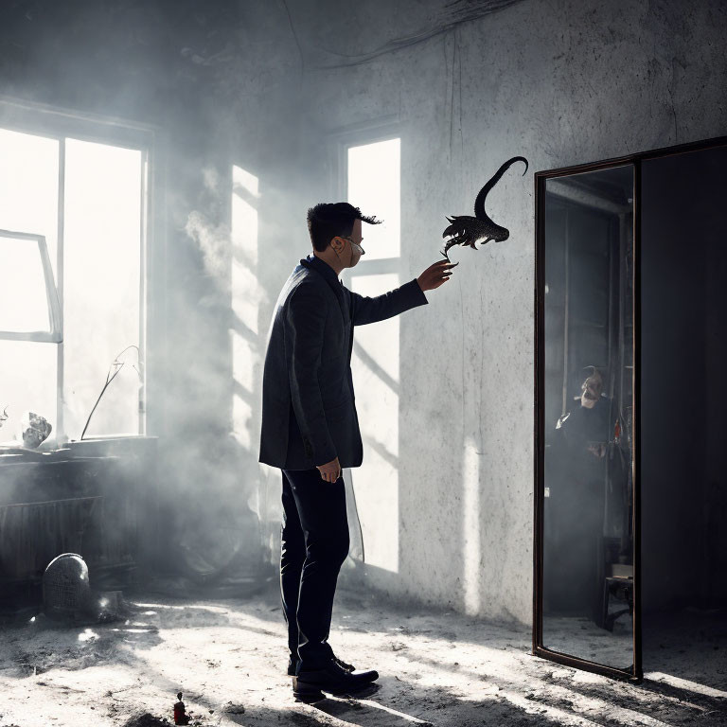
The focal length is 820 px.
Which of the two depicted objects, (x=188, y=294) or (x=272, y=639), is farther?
(x=188, y=294)

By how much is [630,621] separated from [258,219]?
117 inches

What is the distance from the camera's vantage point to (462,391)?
4.08m

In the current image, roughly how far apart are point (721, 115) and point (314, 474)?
2098 mm

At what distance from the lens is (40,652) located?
349 cm

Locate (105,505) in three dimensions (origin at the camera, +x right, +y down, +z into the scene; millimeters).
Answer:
(-1419, 784, 4520)

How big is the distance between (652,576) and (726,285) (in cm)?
117

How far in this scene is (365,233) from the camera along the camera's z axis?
4562 mm

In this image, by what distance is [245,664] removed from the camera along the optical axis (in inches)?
130

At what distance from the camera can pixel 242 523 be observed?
4.79m

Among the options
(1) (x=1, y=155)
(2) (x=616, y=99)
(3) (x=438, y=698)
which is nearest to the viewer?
(3) (x=438, y=698)

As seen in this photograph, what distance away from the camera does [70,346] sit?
4.55 meters

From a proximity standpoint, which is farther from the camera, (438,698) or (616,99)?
(616,99)

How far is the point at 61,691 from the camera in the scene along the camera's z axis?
118 inches

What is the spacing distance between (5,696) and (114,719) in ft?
1.66

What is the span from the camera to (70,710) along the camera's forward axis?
2.81 m

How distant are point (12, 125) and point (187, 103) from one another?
1009 mm

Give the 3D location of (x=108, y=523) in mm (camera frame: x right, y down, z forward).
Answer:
(-1406, 879, 4527)

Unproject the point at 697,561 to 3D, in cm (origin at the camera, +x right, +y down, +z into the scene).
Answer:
(131, 78, 322)

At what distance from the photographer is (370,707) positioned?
2818mm

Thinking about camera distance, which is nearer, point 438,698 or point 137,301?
point 438,698

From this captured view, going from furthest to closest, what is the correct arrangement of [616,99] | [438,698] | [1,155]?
[1,155], [616,99], [438,698]

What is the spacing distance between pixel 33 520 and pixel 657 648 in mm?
3026
